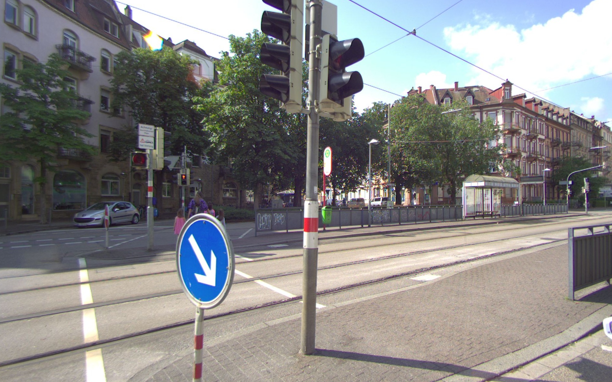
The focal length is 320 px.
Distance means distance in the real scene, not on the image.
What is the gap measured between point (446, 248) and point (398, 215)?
8.19 meters

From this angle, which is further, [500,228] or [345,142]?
[345,142]

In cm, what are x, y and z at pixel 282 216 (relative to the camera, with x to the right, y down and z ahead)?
(-94, 98, 1279)

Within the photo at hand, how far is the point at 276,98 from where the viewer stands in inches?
115

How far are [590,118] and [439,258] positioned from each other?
99.2m

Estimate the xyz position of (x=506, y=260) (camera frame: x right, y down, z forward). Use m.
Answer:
(4.06, 1.37, 6.41)

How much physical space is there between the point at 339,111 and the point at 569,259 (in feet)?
13.1

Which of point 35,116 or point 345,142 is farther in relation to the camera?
point 345,142

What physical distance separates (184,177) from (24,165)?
13.8 m

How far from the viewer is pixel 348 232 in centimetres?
1230

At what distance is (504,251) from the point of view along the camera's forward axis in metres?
8.36

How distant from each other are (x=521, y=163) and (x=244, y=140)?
51174 millimetres

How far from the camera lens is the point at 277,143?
22003 mm

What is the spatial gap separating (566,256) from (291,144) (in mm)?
20197

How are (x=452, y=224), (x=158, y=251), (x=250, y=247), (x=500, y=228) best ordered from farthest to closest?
(x=452, y=224) > (x=500, y=228) > (x=250, y=247) > (x=158, y=251)

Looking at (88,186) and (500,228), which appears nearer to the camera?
(500,228)

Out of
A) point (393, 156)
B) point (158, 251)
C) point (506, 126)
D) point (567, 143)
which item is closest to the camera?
point (158, 251)

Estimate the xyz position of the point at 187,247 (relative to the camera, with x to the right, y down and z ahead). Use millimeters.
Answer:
(-3260, 1482, 8780)

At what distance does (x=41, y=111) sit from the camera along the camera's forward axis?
57.9 feet

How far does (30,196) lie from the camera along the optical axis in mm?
22242

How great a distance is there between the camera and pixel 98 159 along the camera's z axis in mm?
27549

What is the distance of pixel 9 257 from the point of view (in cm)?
755

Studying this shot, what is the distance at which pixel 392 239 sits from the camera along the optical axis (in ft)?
35.5
